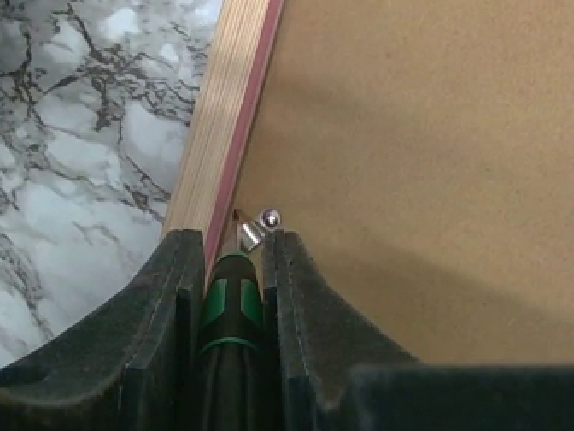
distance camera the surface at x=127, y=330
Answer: 9.0 centimeters
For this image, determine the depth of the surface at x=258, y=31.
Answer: 21.3 centimeters
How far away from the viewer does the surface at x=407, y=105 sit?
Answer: 20.1 centimeters
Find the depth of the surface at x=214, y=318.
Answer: 11.8 centimeters
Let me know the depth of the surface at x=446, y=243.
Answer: 19.4 centimeters
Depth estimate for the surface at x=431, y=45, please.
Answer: 19.8 centimeters
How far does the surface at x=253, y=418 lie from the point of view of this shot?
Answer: 9.2 centimeters
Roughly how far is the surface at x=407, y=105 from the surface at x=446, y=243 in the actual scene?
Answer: 4.3 centimeters
